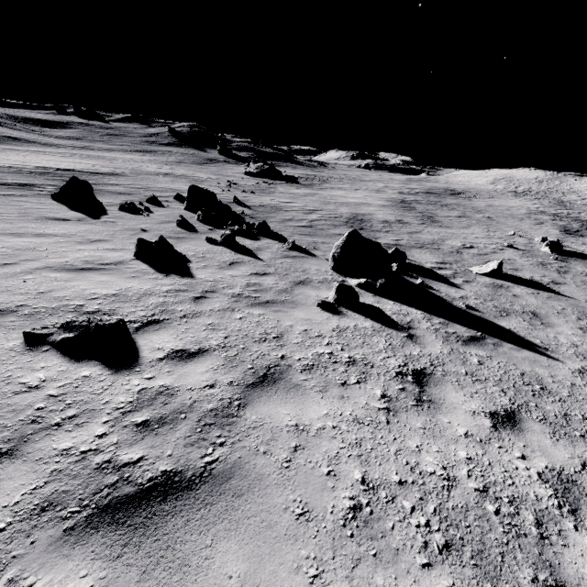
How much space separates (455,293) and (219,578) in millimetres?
8605

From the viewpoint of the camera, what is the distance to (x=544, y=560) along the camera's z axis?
2137 millimetres

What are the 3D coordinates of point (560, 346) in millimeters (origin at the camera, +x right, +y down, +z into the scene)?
(5544, 1094, 6086)

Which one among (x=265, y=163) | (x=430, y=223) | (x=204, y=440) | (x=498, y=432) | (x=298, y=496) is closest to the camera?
(x=298, y=496)

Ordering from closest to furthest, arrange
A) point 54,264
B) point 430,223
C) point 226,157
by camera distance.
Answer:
point 54,264 → point 430,223 → point 226,157

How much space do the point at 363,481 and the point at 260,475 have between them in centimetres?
89

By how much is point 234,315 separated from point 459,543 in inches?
162

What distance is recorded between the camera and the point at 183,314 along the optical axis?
5031 millimetres

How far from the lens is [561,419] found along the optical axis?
380 cm

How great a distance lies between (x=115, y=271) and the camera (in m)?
6.52

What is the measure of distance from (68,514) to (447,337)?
5.87m

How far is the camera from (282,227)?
14664mm

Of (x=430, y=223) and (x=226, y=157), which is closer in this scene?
(x=430, y=223)

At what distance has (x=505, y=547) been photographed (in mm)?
2188

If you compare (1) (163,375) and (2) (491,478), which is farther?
(1) (163,375)

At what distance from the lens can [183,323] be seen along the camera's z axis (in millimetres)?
4730

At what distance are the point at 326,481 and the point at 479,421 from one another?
7.23 ft

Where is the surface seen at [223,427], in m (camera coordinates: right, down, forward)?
(-0.68, 1.30, 2.83)

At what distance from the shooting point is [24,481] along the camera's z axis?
2107 mm

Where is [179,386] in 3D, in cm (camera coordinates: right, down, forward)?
(-128, 105, 330)

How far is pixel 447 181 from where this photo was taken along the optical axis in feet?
243

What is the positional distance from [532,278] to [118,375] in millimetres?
13559

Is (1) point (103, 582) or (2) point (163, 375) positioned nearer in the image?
(1) point (103, 582)
